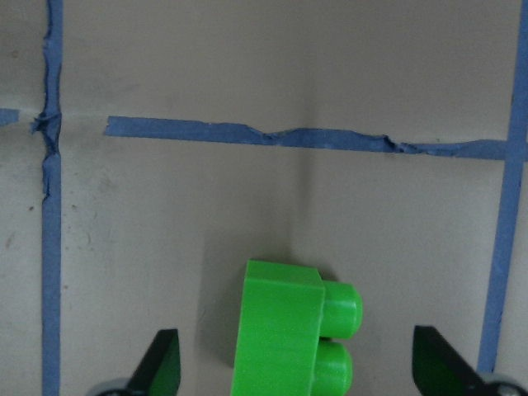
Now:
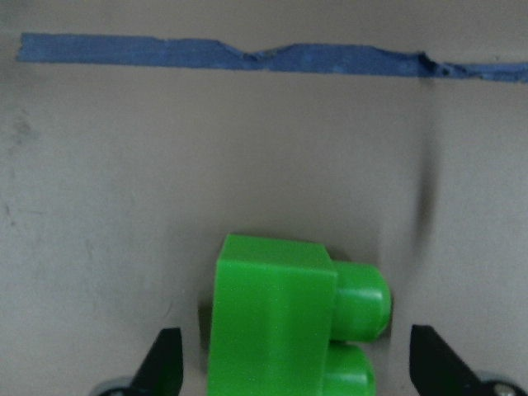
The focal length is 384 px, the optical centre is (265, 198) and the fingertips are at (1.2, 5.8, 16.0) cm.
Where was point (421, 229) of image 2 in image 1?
[386, 258]
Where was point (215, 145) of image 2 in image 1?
[241, 196]
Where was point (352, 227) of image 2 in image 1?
[337, 255]
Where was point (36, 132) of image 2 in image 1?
[115, 185]
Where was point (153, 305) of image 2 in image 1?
[192, 312]
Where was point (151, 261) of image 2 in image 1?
[191, 279]
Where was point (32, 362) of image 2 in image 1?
[96, 354]
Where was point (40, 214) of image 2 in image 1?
[112, 243]
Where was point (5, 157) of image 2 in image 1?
[91, 201]
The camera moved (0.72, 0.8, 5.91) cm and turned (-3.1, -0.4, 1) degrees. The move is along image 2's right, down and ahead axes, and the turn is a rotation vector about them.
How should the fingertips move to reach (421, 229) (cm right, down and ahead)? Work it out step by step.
Same point in image 1: (386, 258)
Lens distortion: small
Corrected for the turn = (386, 258) rotated by (3.1, 0.4, -1) degrees = (389, 235)
Parallax in x = 389 − 421 = -32 px
Pixels from centre = 389 − 265 = 124 px
Depth = (focal length × move right − pixels from centre × move ahead) / parallax = (384 × 0.72 − 124 × 5.91) / (-32) = (276.48 − 732.84) / (-32) = -456.36 / (-32) = 14.3 cm
Right of the camera = (x − centre x) × depth / focal length = (421 − 265) × 14.3 / 384 = 5.8 cm
Down from the camera = (y − centre y) × depth / focal length = (229 − 198) × 14.3 / 384 = 1.2 cm
From the fingertips = (right, down, depth) − fingertips = (5.8, 1.2, 14.3) − (1.2, 5.8, 16.0) = (4.6, -4.6, -1.7) cm
Between the fingers? no
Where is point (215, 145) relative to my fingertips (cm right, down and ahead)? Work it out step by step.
Same point in image 1: (241, 196)
Lens distortion: small
Corrected for the turn = (241, 196) rotated by (3.1, 0.4, -1) degrees = (243, 176)
Parallax in y = 176 − 145 = 31 px
Pixels from centre = 176 − 198 = -22 px
Depth = (focal length × move down − pixels from centre × move ahead) / parallax = (384 × 0.8 − (-22) × 5.91) / 31 = (307.2 − (-130.02)) / 31 = 437.22 / 31 = 14.1 cm
Right of the camera = (x − centre x) × depth / focal length = (215 − 265) × 14.1 / 384 = -1.8 cm
Down from the camera = (y − centre y) × depth / focal length = (145 − 198) × 14.1 / 384 = -1.9 cm
From the fingertips = (right, down, depth) − fingertips = (-1.8, -1.9, 14.1) − (1.2, 5.8, 16.0) = (-3.0, -7.7, -1.9) cm
Between the fingers? no
